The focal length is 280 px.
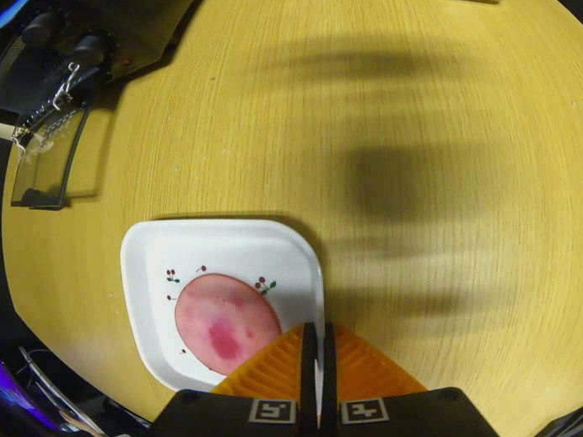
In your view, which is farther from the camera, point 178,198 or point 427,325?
point 178,198

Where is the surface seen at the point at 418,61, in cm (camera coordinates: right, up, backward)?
(7.7, 11.6, -13.5)

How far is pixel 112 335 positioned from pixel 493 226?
37.4cm

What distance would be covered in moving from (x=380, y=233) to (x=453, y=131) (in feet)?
0.266

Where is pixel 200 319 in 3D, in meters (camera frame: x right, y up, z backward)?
(-0.064, -0.078, -0.171)

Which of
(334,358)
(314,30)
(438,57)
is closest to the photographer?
(334,358)

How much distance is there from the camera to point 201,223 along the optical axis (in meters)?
0.167

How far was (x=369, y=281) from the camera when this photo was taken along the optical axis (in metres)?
0.151

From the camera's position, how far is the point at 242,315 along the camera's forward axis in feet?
0.533

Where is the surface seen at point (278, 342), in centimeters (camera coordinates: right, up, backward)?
(-0.8, -7.1, -12.5)

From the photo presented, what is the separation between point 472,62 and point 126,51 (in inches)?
10.48

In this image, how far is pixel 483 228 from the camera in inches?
4.99

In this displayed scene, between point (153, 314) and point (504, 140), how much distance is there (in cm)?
28.4

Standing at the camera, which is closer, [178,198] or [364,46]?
[364,46]

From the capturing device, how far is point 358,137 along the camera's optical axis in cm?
15.0

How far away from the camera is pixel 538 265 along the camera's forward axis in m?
0.113

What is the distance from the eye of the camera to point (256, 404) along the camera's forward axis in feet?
0.218

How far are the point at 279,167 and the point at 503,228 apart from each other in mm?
140

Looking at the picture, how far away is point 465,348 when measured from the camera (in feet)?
0.426

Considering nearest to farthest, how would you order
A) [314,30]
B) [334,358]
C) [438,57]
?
[334,358]
[438,57]
[314,30]

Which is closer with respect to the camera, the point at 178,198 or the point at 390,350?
the point at 390,350

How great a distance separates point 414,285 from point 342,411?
0.100 meters

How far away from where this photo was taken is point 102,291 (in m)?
0.240
